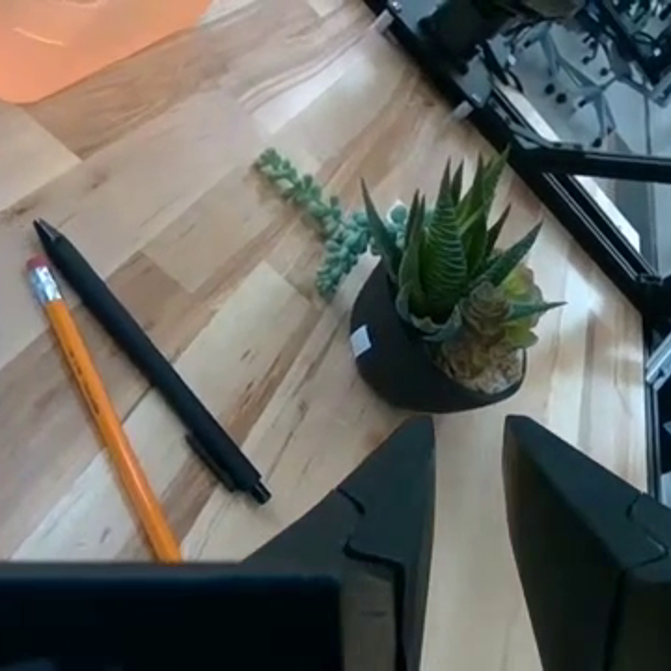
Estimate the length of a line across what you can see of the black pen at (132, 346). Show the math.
Physical size: about 14.8 cm
Endpoints: (33, 225), (260, 502)
Size in pixels = sqrt((260 - 33)^2 + (502 - 225)^2) = 358 px
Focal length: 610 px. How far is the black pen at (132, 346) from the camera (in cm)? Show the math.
Distance = focal length * physical size / size in pixels = 610 * 14.8 / 358 = 25.2 cm
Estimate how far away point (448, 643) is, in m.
0.299
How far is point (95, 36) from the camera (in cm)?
28.1
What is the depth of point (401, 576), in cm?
6.4
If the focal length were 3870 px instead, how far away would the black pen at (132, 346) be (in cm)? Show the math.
Distance = focal length * physical size / size in pixels = 3870 * 14.8 / 358 = 160.0 cm
